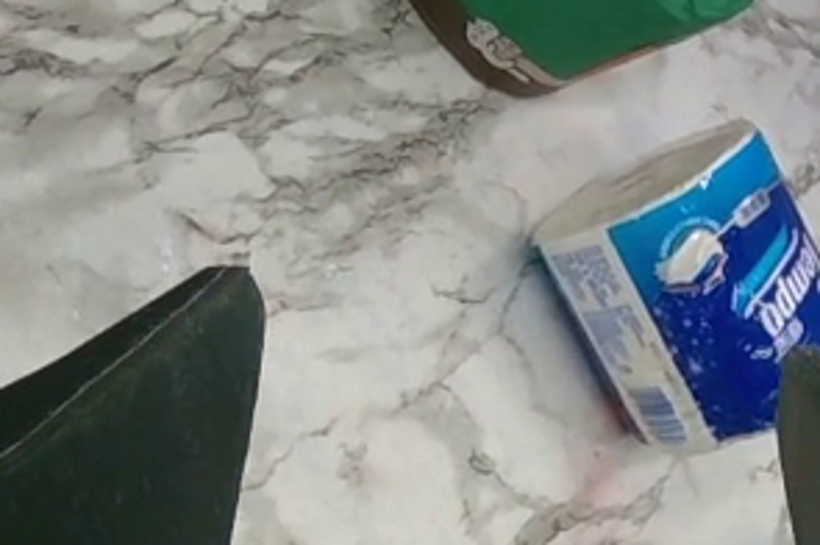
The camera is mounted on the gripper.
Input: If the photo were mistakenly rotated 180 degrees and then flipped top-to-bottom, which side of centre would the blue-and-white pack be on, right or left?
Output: left
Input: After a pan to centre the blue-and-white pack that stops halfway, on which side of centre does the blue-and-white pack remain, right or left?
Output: right
